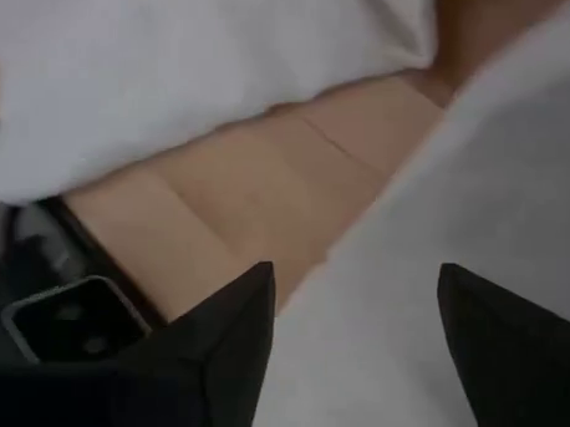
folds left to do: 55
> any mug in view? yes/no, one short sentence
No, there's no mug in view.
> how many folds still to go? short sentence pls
There are 55 folds left to do.
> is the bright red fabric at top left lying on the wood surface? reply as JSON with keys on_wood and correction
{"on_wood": true, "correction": "the fabric at top left is white, not red"}
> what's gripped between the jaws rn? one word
Nothing
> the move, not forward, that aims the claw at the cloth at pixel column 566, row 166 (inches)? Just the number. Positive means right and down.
[+2.2, -1.1]
